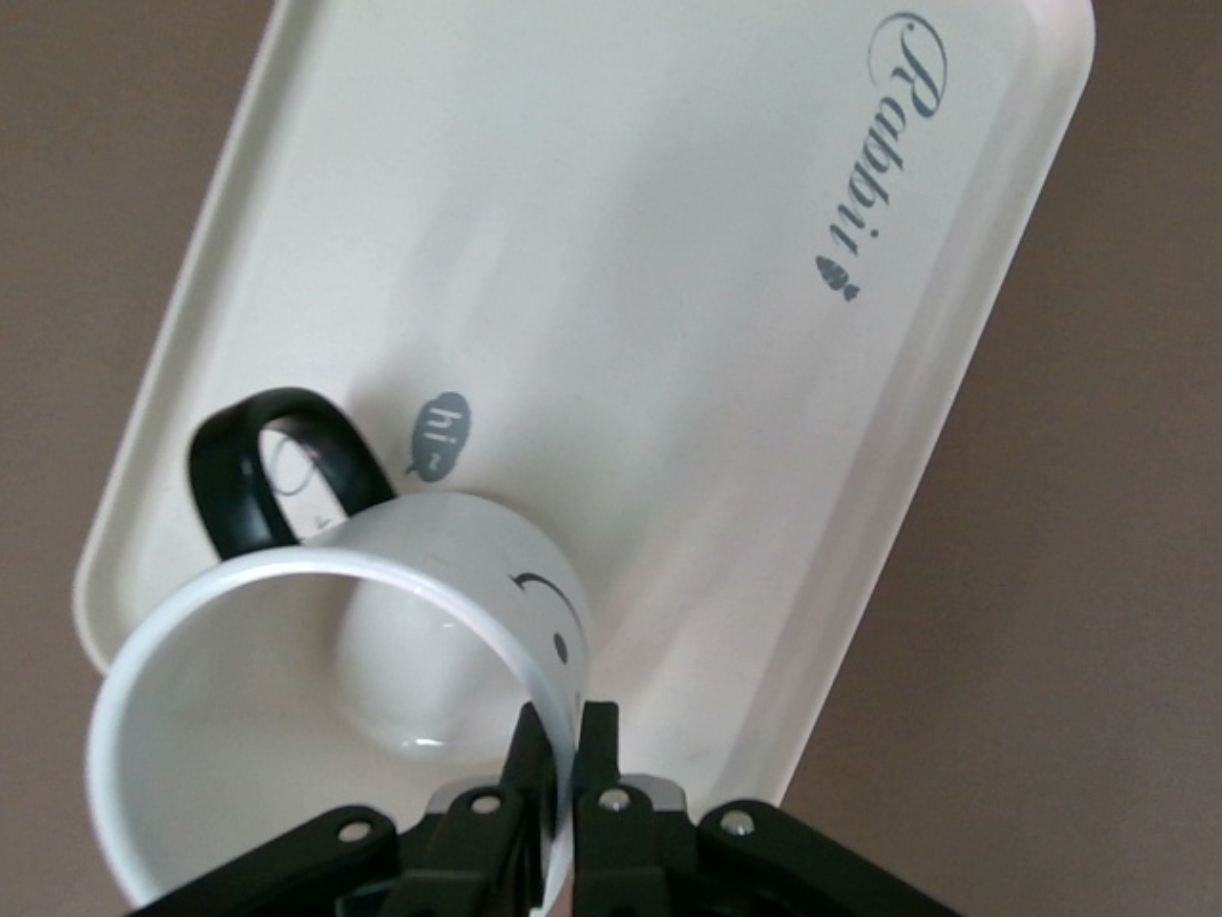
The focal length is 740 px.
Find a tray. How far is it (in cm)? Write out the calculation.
Position in the image: (669, 256)
Endpoints: (206, 200), (929, 452)
Apparent span = sqrt((929 - 206)^2 + (452 - 200)^2) = 766 px
Actual span: about 23.1 cm
Depth = focal length * actual span / apparent span = 740 * 23.1 / 766 = 22.3 cm
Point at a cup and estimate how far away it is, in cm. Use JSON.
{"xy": [358, 663], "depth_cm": 21.0}
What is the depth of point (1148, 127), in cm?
23.5
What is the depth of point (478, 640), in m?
0.21
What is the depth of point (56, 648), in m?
0.22
